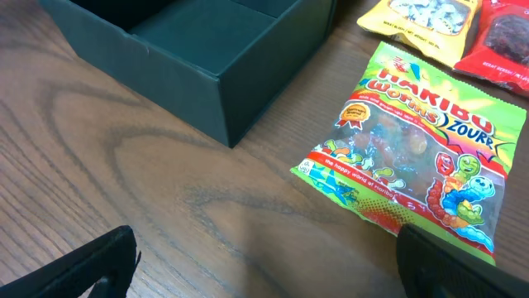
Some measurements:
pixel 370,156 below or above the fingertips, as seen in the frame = Above.
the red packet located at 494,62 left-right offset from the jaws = Right: 215 mm.
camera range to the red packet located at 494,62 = 247 mm.
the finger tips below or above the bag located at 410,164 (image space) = Below.
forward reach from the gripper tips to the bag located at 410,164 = 106 mm.
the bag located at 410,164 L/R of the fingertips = Right.
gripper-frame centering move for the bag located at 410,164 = Right: 111 mm and down: 23 mm.
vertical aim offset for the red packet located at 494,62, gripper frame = Up: 41 mm.
